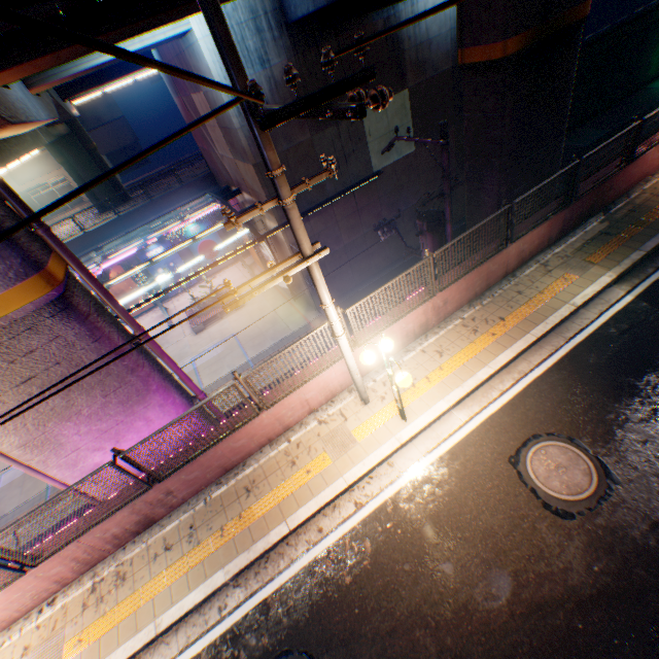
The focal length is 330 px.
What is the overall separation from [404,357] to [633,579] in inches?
209

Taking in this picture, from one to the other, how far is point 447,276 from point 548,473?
15.0 feet

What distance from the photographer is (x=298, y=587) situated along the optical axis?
5828 mm

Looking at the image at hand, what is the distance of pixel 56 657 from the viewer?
598cm

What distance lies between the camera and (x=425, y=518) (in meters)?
6.00

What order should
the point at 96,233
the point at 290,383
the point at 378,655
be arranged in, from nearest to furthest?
the point at 378,655
the point at 290,383
the point at 96,233

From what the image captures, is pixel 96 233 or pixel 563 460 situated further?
pixel 96 233

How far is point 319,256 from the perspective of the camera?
507cm

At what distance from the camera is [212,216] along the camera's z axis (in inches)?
1043

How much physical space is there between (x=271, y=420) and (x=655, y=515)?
6859 millimetres

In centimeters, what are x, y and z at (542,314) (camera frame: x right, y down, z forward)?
(528, -37, 818)

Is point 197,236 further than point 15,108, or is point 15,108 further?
point 197,236

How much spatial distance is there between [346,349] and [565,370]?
4901mm

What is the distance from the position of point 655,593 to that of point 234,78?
8.51m

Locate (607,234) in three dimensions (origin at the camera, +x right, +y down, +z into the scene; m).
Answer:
(8.00, -2.75, 9.50)

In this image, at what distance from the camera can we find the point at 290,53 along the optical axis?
13742 millimetres

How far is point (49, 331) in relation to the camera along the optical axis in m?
5.92

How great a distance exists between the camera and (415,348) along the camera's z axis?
28.2 feet

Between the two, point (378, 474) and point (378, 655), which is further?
point (378, 474)

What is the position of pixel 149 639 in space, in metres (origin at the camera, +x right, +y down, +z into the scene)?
(-3.14, 5.42, 5.75)

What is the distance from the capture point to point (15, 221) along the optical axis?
5457 millimetres

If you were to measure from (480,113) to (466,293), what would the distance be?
16.6 feet

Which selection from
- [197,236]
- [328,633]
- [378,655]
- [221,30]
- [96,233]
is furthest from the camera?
[96,233]
